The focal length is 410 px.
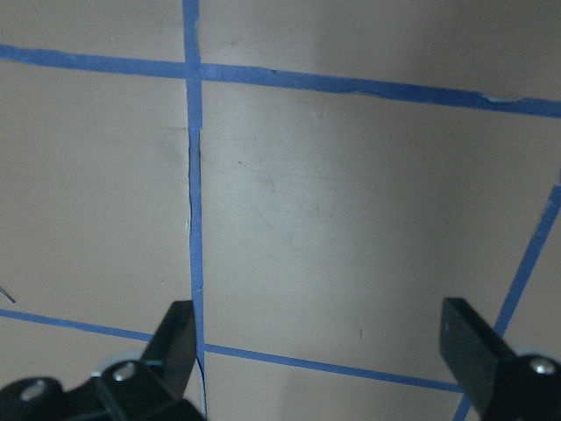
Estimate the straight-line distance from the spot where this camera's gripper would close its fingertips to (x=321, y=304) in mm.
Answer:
171

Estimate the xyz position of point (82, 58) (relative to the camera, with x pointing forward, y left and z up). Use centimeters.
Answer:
(26.1, 13.1, 9.6)

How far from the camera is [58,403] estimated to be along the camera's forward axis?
0.305 ft

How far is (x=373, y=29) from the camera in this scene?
0.762 feet

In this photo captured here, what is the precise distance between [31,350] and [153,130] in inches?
10.92

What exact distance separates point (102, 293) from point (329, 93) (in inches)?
10.01

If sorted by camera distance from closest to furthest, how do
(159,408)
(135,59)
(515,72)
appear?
(159,408) → (515,72) → (135,59)

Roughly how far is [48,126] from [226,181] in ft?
0.428

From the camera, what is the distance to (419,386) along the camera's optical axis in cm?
35.2

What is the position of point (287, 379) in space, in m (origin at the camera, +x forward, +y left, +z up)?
(0.369, 0.000, -0.153)

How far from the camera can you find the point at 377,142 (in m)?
0.261

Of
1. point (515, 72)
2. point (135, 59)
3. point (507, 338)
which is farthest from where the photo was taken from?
point (507, 338)

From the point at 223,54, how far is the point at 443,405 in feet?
1.107

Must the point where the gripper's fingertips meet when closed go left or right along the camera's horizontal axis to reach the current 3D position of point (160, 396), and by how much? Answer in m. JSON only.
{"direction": "left", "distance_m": 0.038}

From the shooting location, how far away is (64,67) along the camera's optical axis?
266 mm

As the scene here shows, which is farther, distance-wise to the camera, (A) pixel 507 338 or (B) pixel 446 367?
(B) pixel 446 367

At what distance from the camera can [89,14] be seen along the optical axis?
24.8cm

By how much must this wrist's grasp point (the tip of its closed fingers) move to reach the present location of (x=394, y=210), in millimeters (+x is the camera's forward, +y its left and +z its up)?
(121, -62, 37)

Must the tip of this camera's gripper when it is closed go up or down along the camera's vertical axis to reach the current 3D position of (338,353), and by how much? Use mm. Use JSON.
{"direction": "down", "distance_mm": 84}

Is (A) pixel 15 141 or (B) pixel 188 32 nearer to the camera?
(B) pixel 188 32

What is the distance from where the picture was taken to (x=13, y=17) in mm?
255

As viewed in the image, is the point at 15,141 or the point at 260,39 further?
the point at 15,141

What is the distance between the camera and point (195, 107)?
0.266 m

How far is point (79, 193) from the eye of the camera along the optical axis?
1.011ft

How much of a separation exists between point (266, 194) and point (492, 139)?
0.486ft

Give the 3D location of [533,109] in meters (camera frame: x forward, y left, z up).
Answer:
(0.240, -0.144, 0.059)

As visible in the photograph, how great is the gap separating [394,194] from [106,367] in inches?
12.58
